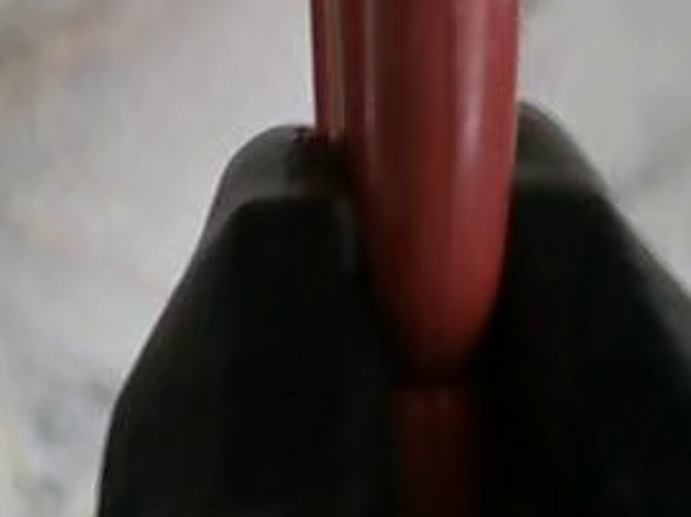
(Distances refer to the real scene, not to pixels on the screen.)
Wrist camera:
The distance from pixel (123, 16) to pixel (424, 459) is 64.1 cm.
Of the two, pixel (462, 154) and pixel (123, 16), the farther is pixel (123, 16).
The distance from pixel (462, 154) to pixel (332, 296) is 1.2 cm.
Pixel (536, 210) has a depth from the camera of 7.1 cm.
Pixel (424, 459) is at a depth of 6.6 cm.
